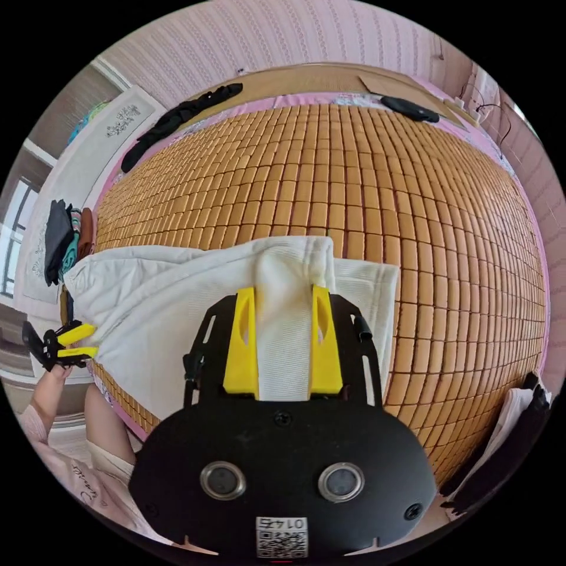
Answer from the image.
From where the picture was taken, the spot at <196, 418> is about 4.1 centimetres away.
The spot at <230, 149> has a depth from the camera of 26.8 centimetres.
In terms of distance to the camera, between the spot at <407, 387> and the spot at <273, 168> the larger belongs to the spot at <273, 168>.
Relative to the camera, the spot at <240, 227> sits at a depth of 21.8 centimetres.
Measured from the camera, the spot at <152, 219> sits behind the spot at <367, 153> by 9.5 centimetres.
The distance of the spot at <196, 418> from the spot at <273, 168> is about 30.1 centimetres.
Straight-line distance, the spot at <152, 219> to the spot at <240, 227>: 26.5 centimetres.
